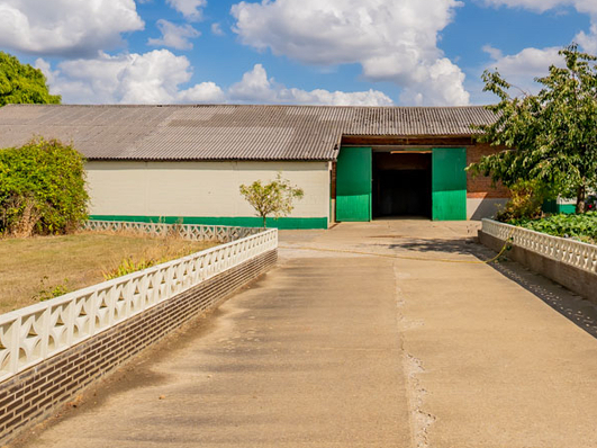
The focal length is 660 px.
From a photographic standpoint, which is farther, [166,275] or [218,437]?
[166,275]

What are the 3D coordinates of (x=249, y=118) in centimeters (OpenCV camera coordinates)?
(-247, -567, 3563)

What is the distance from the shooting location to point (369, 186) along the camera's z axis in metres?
32.2

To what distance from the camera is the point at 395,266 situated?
1700 cm

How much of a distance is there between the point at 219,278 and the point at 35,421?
6.50 m

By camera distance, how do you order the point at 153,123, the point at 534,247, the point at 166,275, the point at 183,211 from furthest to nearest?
the point at 153,123 > the point at 183,211 > the point at 534,247 > the point at 166,275

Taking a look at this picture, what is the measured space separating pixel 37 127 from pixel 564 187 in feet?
91.5

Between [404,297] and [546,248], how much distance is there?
4373mm

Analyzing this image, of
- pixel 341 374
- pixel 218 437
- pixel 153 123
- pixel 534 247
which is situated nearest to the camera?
pixel 218 437

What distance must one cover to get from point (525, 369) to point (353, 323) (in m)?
3.21

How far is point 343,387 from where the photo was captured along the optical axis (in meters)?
6.65

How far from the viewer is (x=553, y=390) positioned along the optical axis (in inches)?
249

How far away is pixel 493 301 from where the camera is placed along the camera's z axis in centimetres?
1144

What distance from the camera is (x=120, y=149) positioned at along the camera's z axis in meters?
31.0

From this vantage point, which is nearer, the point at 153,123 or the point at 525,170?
the point at 525,170

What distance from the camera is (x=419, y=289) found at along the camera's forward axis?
1296cm

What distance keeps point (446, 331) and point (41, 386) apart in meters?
5.29

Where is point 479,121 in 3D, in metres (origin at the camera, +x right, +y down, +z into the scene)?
(9.63, -5.43, 33.82)

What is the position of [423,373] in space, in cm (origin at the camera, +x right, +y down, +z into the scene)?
(136, 158, 708)

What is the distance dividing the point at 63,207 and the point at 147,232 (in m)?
2.80

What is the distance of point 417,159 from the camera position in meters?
37.2

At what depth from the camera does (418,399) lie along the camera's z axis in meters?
6.19

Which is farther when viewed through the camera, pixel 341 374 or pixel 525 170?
pixel 525 170
